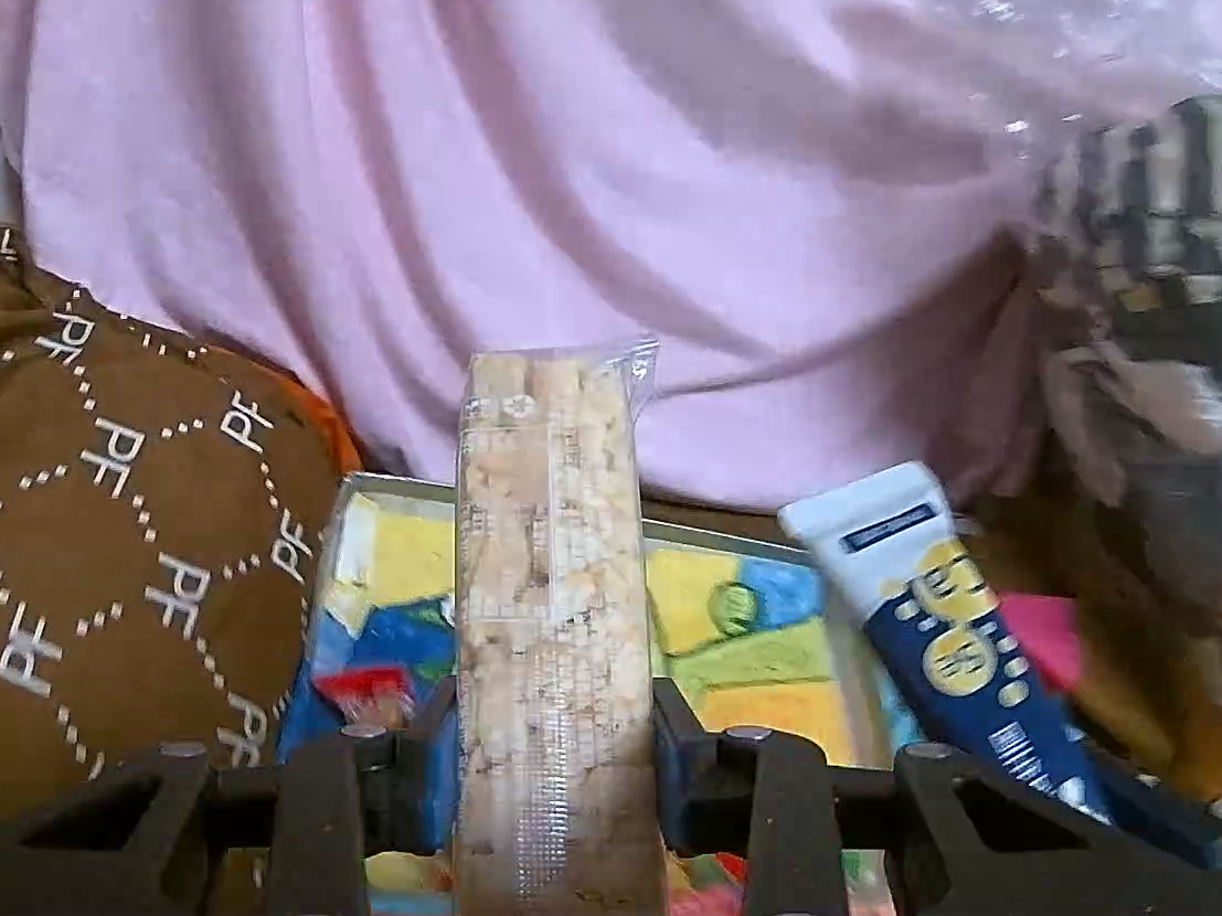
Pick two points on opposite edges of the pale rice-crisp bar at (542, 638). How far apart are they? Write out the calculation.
Real size ≈ 3.5 cm
Edge pixels: (457, 640), (652, 636)
Size in the image = sqrt((652 - 457)^2 + (640 - 636)^2) = 195 px
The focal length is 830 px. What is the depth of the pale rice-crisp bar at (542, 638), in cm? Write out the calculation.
Distance = focal length * real size / size in the image = 830 * 3.5 / 195 = 14.9 cm
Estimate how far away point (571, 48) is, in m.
0.46
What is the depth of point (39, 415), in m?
0.32
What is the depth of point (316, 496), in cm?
43.3
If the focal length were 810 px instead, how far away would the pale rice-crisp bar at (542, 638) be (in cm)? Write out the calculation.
Distance = focal length * real size / size in the image = 810 * 3.5 / 195 = 14.5 cm
